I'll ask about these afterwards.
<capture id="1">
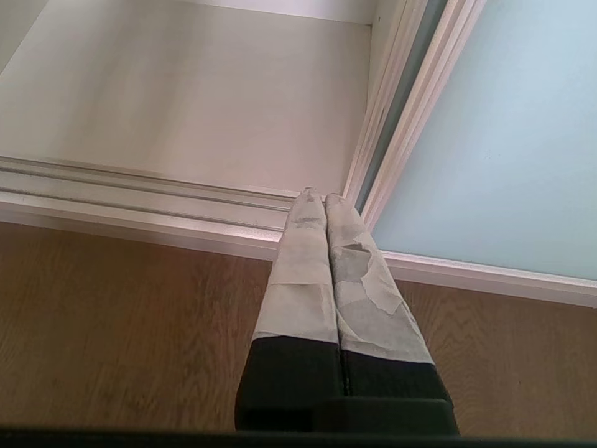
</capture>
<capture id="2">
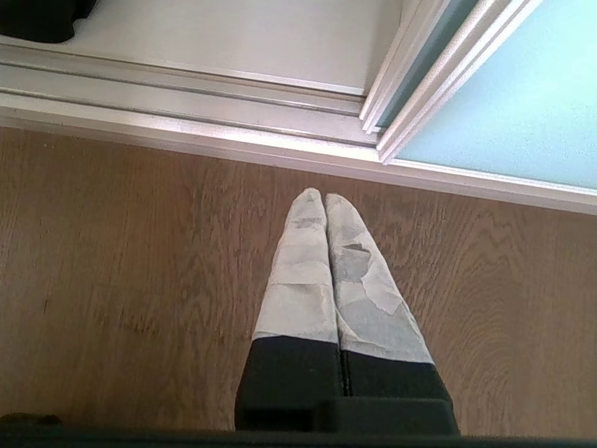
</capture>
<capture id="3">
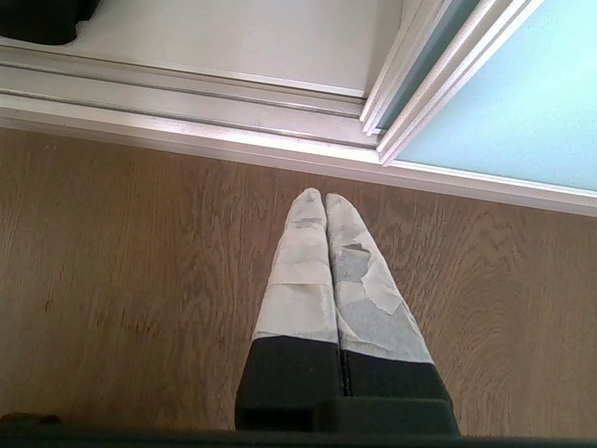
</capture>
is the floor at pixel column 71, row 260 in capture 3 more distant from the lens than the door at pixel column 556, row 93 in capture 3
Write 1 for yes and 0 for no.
1
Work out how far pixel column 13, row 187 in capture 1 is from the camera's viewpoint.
It's 65 cm away.
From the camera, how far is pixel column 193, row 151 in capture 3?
Close to 57 cm.
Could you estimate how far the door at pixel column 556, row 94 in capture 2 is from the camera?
About 31 cm from the camera.
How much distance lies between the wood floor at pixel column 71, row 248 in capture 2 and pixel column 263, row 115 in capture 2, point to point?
Roughly 33 cm.
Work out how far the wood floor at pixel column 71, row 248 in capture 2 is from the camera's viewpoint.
That's 56 cm.
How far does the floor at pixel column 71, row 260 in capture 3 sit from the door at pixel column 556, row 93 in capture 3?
It comes to 59 cm.
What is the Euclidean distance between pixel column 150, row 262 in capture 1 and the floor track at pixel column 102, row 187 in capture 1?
I get 15 cm.
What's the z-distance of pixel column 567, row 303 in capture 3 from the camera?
Pixel column 567, row 303 in capture 3 sits about 59 cm away.
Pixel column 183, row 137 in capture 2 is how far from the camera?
Roughly 54 cm from the viewpoint.
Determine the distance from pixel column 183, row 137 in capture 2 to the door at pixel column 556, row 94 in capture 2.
42 cm
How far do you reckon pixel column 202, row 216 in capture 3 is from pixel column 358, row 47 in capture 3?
It's about 31 cm.
